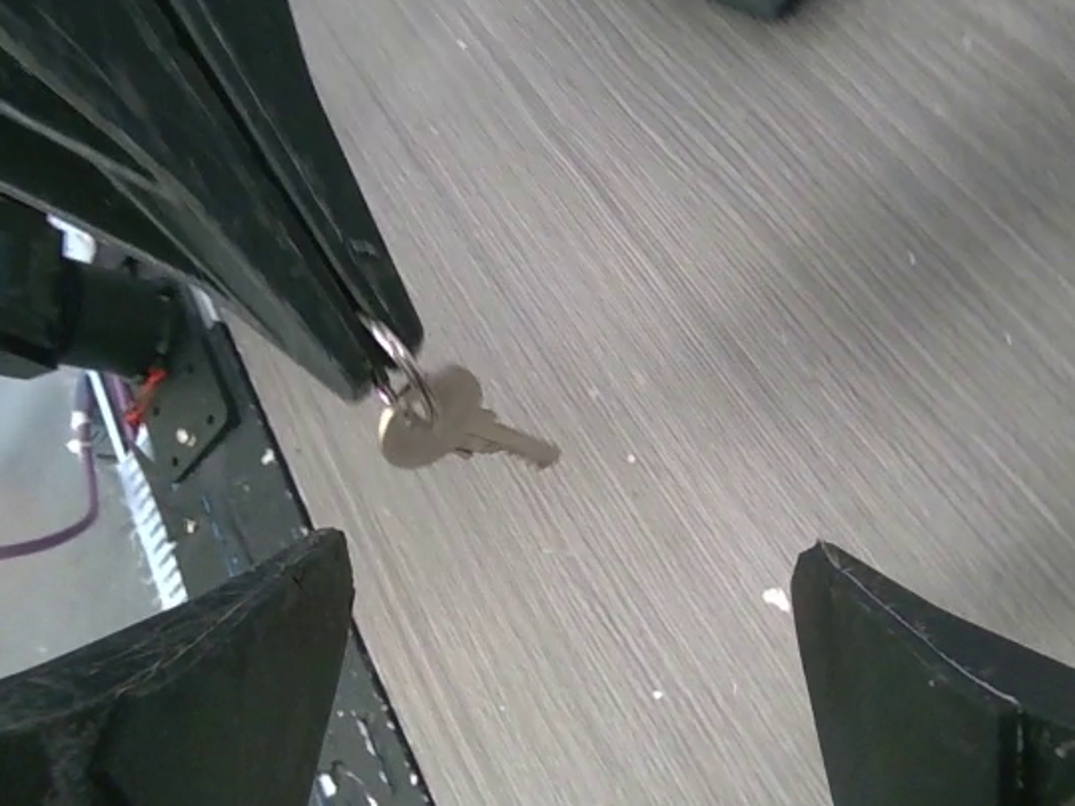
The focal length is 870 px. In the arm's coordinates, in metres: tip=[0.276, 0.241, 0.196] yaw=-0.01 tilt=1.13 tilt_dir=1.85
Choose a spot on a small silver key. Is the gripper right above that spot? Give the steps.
Small silver key: at (463, 431)
Going straight down, the gripper lands at: (854, 577)
Gap right in the picture ≈ -0.011 m
Gap up in the picture ≈ 0.020 m
Picture right, in the arm's axes = (cos(yaw), sin(yaw)) = (cos(-0.01), sin(-0.01)) = (1.000, -0.010)
Picture up, in the arm's axes = (-sin(yaw), cos(yaw)) = (0.010, 1.000)
Move = gap right * picture right + gap up * picture up = -0.011 * (1.000, -0.010) + 0.020 * (0.010, 1.000) = (-0.011, 0.020) m
New position = tip + move = (0.276, 0.241) + (-0.011, 0.020) = (0.265, 0.261) m
Distance to move = sqrt((-0.011)^2 + 0.020^2) = 0.023 m
Lined up (within 0.02 m)? 0.023 >= 0.02, so no
